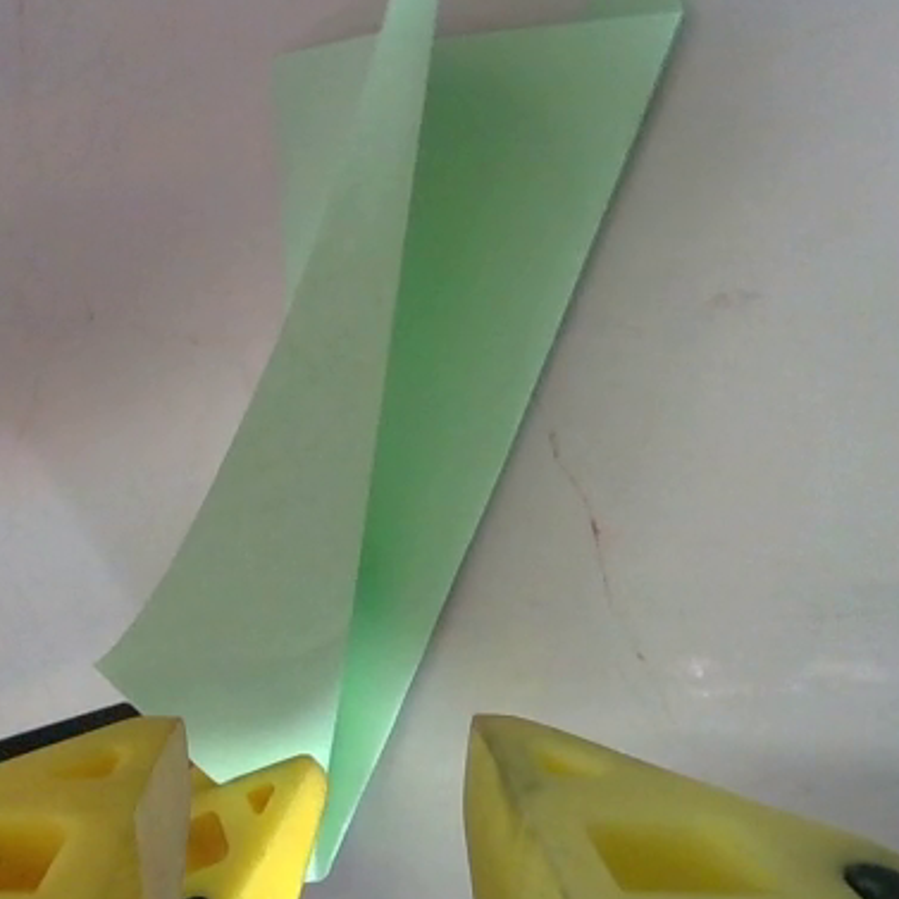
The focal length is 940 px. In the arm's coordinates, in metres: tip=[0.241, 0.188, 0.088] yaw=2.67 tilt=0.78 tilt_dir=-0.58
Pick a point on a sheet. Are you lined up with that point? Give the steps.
Sheet: pixel (439, 335)
Where the gripper would land if lowered straight down: (685, 509)
Error right in the picture ~ -0.049 m
Error up in the picture ~ 0.019 m
Picture right, in the arm's axes = (cos(yaw), sin(yaw)) = (cos(2.67), sin(2.67)) = (-0.891, 0.454)
Picture up, in the arm's axes = (-sin(yaw), cos(yaw)) = (-0.454, -0.891)
Move = error right * picture right + error up * picture up = -0.049 * (-0.891, 0.454) + 0.019 * (-0.454, -0.891) = (0.035, -0.039) m
New position = tip + move = (0.241, 0.188) + (0.035, -0.039) = (0.276, 0.149) m
Length of the move = sqrt(0.035**2 + (-0.039)**2) = 0.052 m
Lined up (within 0.02 m)? 0.052 >= 0.02, so no
